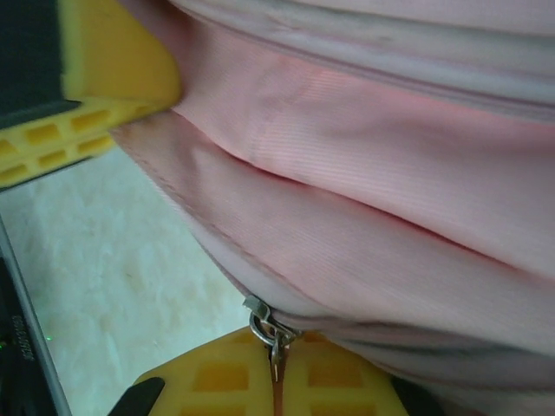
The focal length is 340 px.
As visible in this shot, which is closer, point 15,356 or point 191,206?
point 191,206

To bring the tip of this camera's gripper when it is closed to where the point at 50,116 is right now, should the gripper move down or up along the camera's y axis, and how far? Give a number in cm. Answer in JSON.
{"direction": "up", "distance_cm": 5.7}

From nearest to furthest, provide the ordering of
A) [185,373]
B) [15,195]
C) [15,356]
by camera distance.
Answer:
[185,373] → [15,356] → [15,195]

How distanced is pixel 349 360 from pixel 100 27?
95mm

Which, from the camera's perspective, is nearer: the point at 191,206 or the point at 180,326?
the point at 191,206

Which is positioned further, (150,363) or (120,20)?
(150,363)

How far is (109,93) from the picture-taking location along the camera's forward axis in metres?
0.08

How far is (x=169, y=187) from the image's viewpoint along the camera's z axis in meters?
0.09

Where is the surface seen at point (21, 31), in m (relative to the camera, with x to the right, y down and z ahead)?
(-0.054, -0.038, 0.071)

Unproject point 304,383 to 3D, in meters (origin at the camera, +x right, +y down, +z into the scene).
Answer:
(0.005, 0.032, 0.062)

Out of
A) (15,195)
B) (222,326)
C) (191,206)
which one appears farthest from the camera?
(15,195)

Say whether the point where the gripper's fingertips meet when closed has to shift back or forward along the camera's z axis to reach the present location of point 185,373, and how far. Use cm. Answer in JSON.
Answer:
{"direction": "back", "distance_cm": 2.8}

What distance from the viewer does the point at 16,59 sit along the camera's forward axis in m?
0.07

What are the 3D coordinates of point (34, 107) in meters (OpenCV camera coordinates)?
(-0.051, -0.022, 0.071)

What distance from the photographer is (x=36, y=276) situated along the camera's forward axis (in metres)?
0.27

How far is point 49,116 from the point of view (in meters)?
0.08

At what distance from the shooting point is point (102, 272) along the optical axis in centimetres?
21.7

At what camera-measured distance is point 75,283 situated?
0.764 feet

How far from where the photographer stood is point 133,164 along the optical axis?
217mm

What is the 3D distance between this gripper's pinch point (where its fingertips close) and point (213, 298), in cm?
7.7

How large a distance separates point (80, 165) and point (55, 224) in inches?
2.02

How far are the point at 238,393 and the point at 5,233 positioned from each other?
1.151 ft

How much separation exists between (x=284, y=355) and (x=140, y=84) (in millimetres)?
77

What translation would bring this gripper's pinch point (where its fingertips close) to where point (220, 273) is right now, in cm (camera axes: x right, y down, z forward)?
(-2.8, -0.6, 7.0)

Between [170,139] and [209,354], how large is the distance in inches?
2.36

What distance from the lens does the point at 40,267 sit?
10.42 inches
